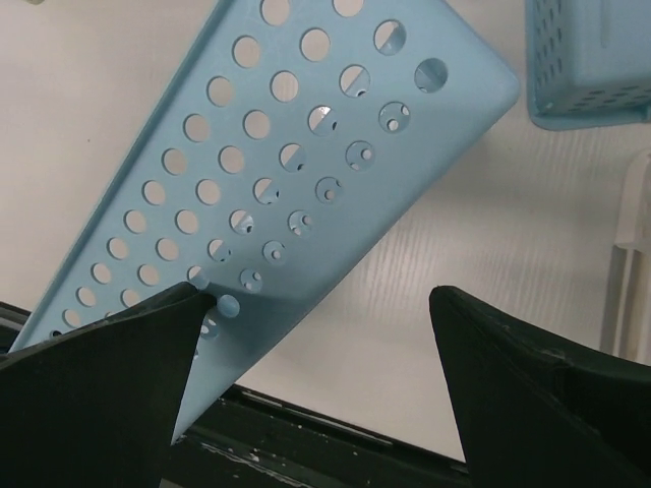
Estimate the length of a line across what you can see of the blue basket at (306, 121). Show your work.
Physical size ≈ 8.3 cm
Edges: (158, 106), (338, 281)
Apparent size = √((338 - 158)² + (281 - 106)²) = 251 px
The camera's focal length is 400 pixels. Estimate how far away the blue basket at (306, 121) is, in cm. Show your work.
Depth = focal length · physical size / apparent size = 400 · 8.3 / 251 = 13.2 cm
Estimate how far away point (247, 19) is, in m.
0.121
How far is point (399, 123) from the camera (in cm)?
11.7
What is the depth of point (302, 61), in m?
0.117
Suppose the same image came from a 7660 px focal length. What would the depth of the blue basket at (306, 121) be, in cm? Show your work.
Depth = focal length · physical size / apparent size = 7660 · 8.3 / 251 = 253.3 cm
